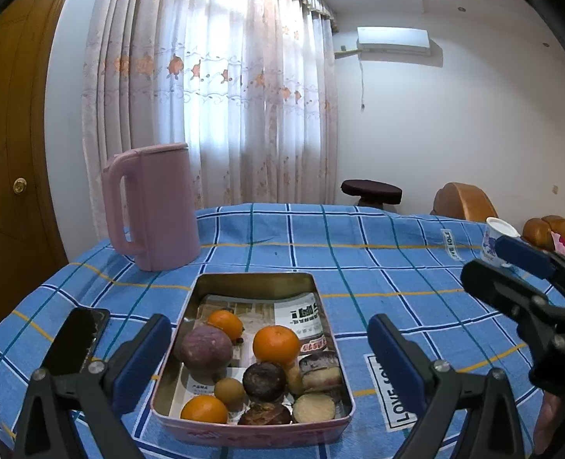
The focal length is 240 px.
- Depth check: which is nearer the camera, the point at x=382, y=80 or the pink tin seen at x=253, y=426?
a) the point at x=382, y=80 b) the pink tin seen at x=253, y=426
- b) the pink tin seen at x=253, y=426
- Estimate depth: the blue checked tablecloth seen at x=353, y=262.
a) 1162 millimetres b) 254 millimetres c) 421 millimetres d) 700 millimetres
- c) 421 millimetres
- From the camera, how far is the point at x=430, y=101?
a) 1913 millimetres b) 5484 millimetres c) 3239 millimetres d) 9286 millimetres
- a) 1913 millimetres
